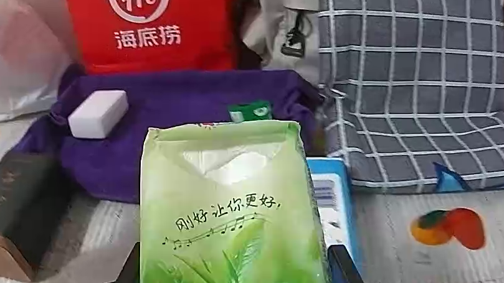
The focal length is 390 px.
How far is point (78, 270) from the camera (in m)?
0.33
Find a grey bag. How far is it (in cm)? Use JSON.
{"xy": [279, 30], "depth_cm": 50.5}
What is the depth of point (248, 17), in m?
0.52
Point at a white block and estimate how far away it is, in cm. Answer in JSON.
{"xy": [92, 120], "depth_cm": 44.7}
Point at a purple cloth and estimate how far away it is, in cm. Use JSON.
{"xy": [161, 98], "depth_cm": 52.8}
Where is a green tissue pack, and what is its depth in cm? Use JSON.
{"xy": [233, 275], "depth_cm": 9.6}
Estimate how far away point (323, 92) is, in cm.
44.5
